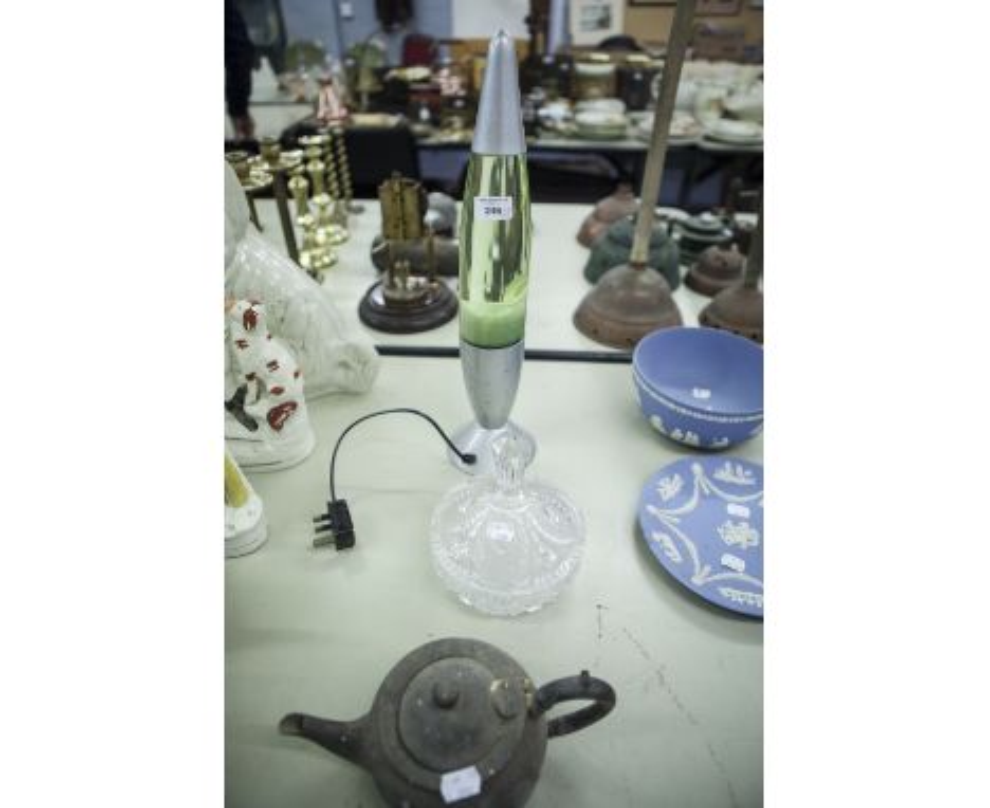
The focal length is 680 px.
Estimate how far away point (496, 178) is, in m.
0.53
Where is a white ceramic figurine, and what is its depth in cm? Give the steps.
Location: (295, 305)
Opposite edges: (225, 161), (362, 392)
Span in the image = sqrt((362 - 225)^2 + (392 - 161)^2) = 269 px
Physical span ≈ 27.4 cm
Depth = focal length * physical span / span in the image = 680 * 27.4 / 269 = 69.3 cm
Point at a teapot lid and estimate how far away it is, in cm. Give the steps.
Location: (453, 709)
Opposite edges: (381, 739), (527, 677)
Span in the image = sqrt((527 - 381)^2 + (739 - 677)^2) = 159 px
Physical span ≈ 9.2 cm
Depth = focal length * physical span / span in the image = 680 * 9.2 / 159 = 39.3 cm
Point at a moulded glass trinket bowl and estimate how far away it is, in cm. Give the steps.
Location: (506, 538)
Opposite edges: (504, 614), (510, 430)
Span in the image = sqrt((510 - 504)^2 + (614 - 430)^2) = 184 px
Physical span ≈ 14.8 cm
Depth = focal length * physical span / span in the image = 680 * 14.8 / 184 = 54.7 cm
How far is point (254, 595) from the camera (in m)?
0.55
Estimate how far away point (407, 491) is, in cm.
64.9
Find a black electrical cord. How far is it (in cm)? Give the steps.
Location: (339, 508)
Opposite edges: (314, 544), (430, 417)
Span in the image = sqrt((430 - 314)^2 + (544 - 417)^2) = 172 px
Physical span ≈ 14.9 cm
Depth = focal length * physical span / span in the image = 680 * 14.9 / 172 = 58.9 cm
